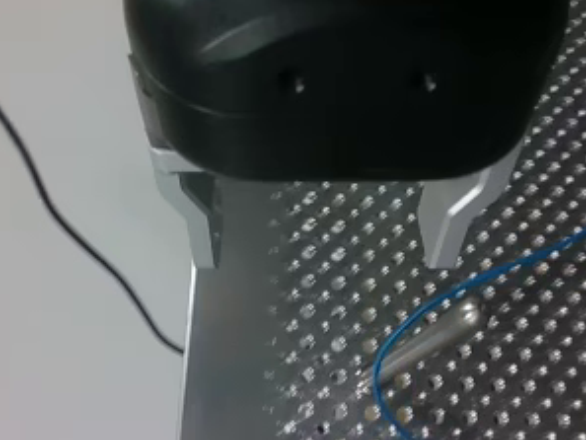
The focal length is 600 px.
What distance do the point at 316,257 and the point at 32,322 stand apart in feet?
0.593

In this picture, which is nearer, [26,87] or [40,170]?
[40,170]

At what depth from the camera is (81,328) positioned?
1.190ft

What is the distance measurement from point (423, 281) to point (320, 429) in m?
0.117

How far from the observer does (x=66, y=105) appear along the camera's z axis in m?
0.421

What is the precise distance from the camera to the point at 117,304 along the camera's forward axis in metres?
0.374

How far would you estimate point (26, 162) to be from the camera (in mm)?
393

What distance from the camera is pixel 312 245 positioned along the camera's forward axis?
398 millimetres

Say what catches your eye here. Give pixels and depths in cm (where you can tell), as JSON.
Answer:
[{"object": "plain post", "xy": [433, 334], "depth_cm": 26.7}, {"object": "cable", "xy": [539, 257]}]

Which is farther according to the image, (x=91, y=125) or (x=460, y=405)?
(x=91, y=125)

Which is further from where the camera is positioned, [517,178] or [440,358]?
[517,178]

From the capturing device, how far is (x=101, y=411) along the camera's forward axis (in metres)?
0.342

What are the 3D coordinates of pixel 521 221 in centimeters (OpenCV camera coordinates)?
(16.1, 0.2, 42.7)

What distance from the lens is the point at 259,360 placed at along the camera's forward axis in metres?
0.362

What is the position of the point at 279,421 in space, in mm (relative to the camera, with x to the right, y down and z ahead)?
(-8, 118, 349)

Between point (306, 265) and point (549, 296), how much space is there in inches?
6.52

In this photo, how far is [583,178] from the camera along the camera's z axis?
0.447 meters

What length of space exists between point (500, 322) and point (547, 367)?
0.130ft
